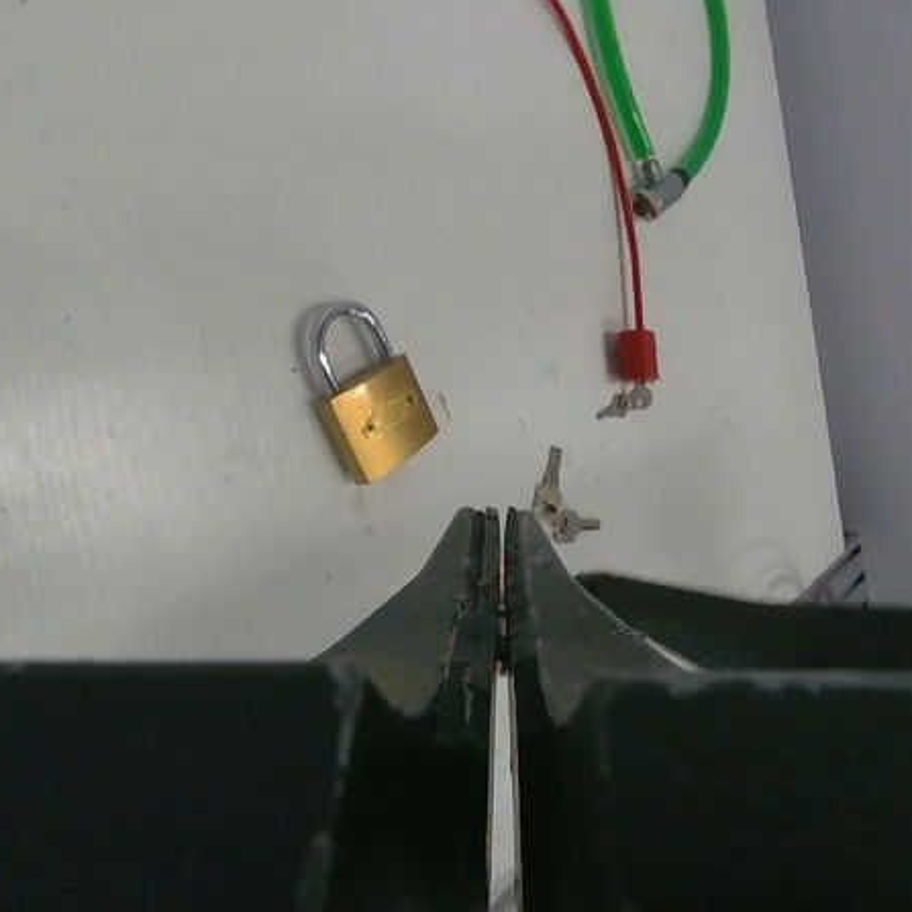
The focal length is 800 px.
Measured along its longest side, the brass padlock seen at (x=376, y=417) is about 7 centimeters.
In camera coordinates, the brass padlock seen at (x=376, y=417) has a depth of 33 centimeters.
